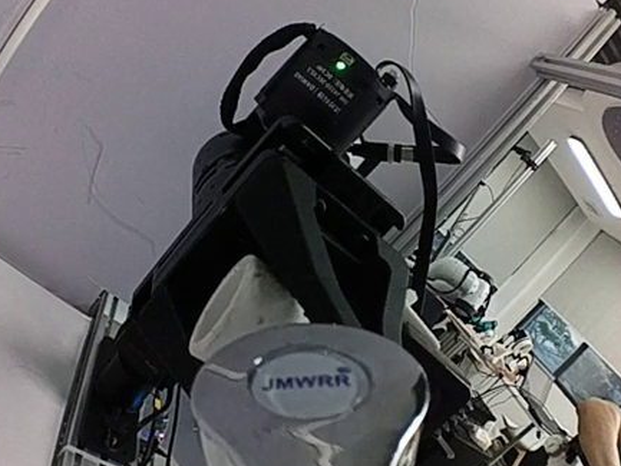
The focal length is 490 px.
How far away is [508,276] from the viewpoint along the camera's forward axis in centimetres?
506.5

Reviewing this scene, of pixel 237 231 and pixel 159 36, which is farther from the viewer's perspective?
pixel 159 36

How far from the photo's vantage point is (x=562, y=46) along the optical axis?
666mm

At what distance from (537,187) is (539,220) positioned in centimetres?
40.6

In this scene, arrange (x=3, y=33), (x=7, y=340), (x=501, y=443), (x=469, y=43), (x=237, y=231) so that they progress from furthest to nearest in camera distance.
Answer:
(x=501, y=443) > (x=469, y=43) > (x=7, y=340) > (x=3, y=33) > (x=237, y=231)

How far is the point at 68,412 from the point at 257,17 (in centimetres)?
53.5

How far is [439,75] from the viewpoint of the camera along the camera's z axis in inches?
25.76

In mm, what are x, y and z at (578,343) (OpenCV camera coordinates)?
(2788, 1137, 4468)

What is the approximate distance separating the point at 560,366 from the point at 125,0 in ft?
16.866

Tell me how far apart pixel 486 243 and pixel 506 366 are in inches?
98.46

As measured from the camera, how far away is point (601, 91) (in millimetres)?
555

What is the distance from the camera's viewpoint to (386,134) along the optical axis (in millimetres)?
669

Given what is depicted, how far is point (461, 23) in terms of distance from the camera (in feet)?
2.056

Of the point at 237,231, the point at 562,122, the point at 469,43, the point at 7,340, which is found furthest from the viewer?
the point at 562,122

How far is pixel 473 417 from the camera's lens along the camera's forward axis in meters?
2.899

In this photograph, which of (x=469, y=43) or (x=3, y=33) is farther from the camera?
(x=469, y=43)

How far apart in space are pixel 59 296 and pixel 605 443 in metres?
0.927

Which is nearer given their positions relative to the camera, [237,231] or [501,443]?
[237,231]

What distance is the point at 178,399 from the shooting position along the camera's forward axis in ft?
2.132

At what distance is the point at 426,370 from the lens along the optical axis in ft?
0.648

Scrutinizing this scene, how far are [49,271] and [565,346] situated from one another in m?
5.137

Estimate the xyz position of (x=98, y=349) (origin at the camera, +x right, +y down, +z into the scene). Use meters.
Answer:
(-0.284, 0.154, 0.599)

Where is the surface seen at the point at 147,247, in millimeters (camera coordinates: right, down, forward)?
(-238, 20, 685)
